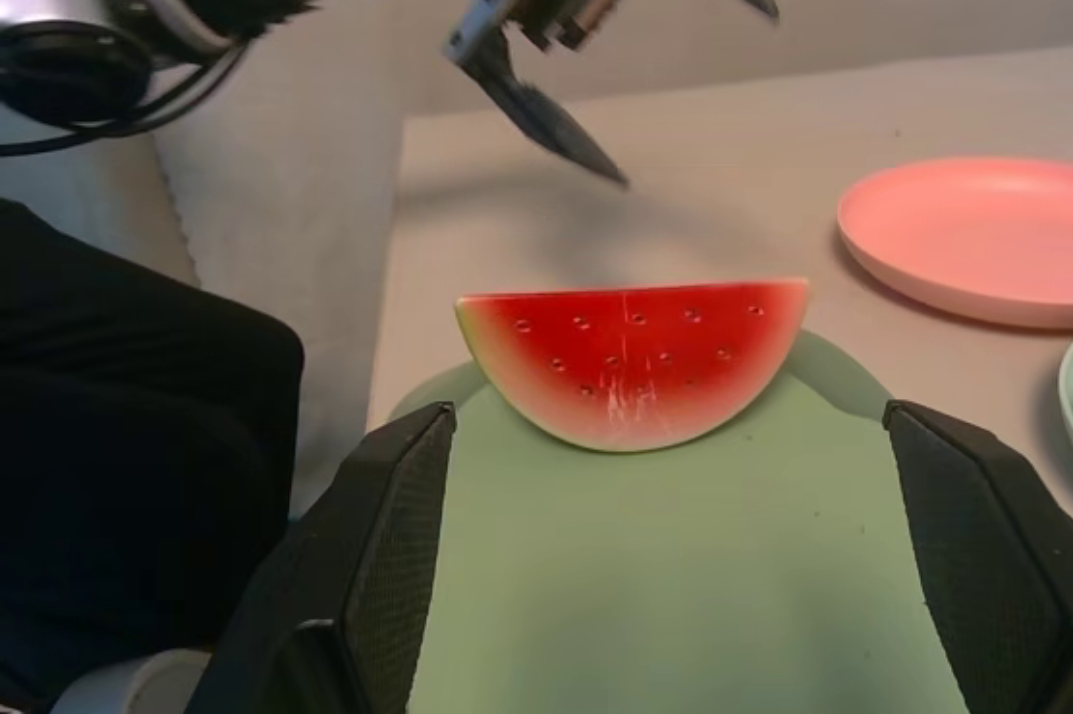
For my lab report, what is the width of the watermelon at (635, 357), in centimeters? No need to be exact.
That'd be about 6 cm.
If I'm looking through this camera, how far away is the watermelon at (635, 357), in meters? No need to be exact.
About 0.30 m.
